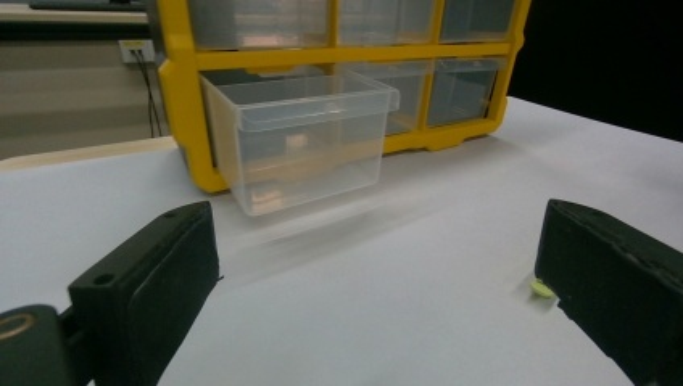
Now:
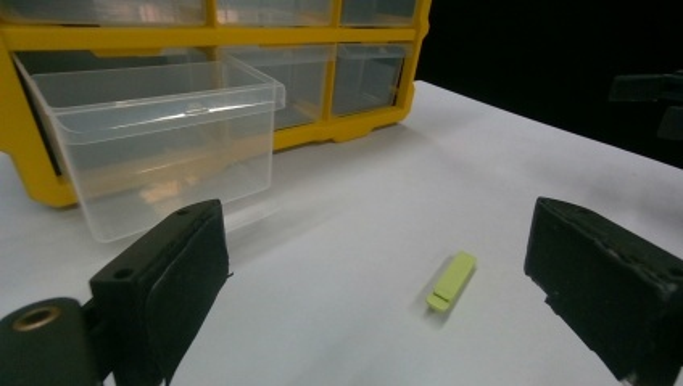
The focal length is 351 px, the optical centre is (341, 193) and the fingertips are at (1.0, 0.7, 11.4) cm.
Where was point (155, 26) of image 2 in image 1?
[290, 48]
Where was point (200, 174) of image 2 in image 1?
[313, 172]
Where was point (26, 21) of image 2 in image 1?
[208, 49]
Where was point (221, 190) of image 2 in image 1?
[333, 185]
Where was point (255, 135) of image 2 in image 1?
[363, 141]
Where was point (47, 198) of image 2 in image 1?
[205, 184]
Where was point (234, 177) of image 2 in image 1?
[344, 174]
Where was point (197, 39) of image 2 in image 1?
[321, 57]
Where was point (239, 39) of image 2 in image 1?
[353, 56]
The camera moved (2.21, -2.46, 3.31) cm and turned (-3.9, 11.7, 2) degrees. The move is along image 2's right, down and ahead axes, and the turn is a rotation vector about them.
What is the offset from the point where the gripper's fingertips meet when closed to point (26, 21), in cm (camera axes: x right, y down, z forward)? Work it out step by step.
Same point in image 1: (208, 49)
Lens distortion: small
Corrected for the turn = (208, 49) rotated by (3.9, -11.7, -2) degrees = (105, 9)
Shift in x = 105 - 26 = 79 px
Pixels from centre = 105 - 341 = -236 px
Depth = (focal length * move right - pixels from centre * move ahead) / shift = (351 * 2.21 - (-236) * 3.31) / 79 = (775.71 - (-781.16)) / 79 = 1556.87 / 79 = 19.7 cm
Right of the camera = (x - centre x) * depth / focal length = (26 - 341) * 19.7 / 351 = -17.7 cm
Down from the camera = (y - centre y) * depth / focal length = (21 - 193) * 19.7 / 351 = -9.7 cm
From the fingertips = (right, down, depth) - fingertips = (-17.7, -9.7, 19.7) - (1.0, 0.7, 11.4) = (-18.7, -10.4, 8.3) cm
Would closing now pinch that exact spot? no
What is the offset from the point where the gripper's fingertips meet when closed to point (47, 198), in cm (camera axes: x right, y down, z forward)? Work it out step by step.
Same point in image 1: (205, 184)
Lens distortion: small
Corrected for the turn = (205, 184) rotated by (3.9, -11.7, -2) degrees = (113, 164)
Shift in x = 113 - 47 = 66 px
Pixels from centre = 113 - 341 = -228 px
Depth = (focal length * move right - pixels from centre * move ahead) / shift = (351 * 2.21 - (-228) * 3.31) / 66 = (775.71 - (-754.68)) / 66 = 1530.39 / 66 = 23.2 cm
Right of the camera: about -19.7 cm
Down from the camera: about 0.4 cm
From the fingertips = (right, down, depth) - fingertips = (-19.7, 0.4, 23.2) - (1.0, 0.7, 11.4) = (-20.7, -0.3, 11.8) cm
Would closing now pinch that exact spot? no
